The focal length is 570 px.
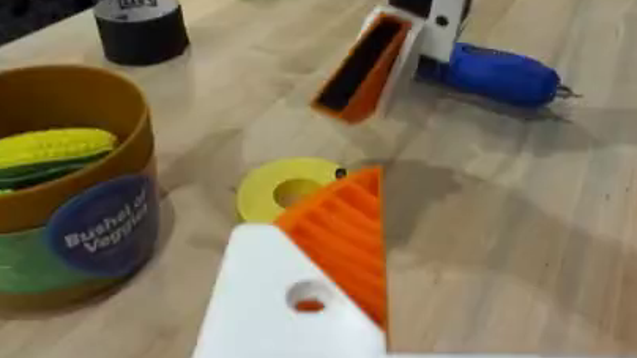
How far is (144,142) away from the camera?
346 mm

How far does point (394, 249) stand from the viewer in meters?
0.393

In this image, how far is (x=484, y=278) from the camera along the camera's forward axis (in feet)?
1.217

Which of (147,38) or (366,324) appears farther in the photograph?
(147,38)

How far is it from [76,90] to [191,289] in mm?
159

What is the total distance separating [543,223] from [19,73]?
373 mm

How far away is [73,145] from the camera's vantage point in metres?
0.377

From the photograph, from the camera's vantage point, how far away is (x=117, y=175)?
32.7 cm

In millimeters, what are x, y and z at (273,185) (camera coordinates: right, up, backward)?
(-32, -4, -428)

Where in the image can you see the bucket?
(26, 183)

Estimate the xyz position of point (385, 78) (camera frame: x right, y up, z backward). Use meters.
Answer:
(0.041, 0.061, -0.345)

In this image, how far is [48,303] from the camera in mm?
358

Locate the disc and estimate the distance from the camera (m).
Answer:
(289,186), 0.433 m

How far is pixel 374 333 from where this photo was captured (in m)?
0.124

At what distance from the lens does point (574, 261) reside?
37.9cm

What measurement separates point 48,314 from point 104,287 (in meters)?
0.033

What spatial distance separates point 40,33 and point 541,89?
54.2 cm

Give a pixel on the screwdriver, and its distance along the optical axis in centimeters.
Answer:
[505, 74], 51.5 centimeters

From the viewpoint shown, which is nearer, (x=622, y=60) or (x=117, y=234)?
(x=117, y=234)

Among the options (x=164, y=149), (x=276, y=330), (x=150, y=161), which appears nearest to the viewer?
(x=276, y=330)
